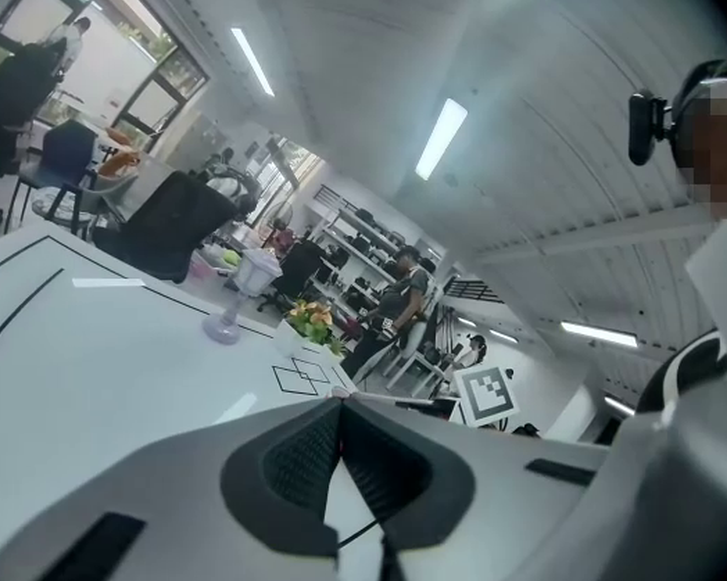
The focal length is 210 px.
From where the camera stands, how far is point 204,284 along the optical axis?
184.1 centimetres

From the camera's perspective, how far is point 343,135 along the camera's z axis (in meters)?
2.971

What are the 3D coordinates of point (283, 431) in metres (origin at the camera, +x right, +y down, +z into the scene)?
(-0.029, 0.053, 0.065)

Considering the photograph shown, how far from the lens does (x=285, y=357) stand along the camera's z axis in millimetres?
447

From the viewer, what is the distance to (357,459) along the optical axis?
0.085 metres

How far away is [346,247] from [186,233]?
106.45 inches

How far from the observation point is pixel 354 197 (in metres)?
4.323

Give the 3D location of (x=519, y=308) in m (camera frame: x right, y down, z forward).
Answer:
(3.173, 0.338, 3.821)

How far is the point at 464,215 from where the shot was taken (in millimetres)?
3034

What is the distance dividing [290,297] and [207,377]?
9.064ft

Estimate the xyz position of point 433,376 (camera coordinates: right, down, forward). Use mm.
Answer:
(1343, 1604, 3738)

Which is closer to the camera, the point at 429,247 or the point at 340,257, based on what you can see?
the point at 340,257

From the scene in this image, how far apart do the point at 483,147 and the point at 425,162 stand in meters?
0.625

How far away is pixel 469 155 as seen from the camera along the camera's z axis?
1987mm

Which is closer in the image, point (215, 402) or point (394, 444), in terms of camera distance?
point (394, 444)

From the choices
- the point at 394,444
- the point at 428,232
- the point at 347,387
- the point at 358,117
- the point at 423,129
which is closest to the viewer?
the point at 394,444

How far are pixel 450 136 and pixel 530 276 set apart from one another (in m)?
2.603

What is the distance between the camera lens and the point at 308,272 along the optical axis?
9.420 ft

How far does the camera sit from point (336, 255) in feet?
11.412

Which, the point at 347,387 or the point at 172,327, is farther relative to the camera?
the point at 347,387

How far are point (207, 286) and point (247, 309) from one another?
0.524 meters

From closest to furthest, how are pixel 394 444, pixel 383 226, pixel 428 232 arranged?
pixel 394 444 < pixel 383 226 < pixel 428 232

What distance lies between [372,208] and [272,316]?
9.995ft
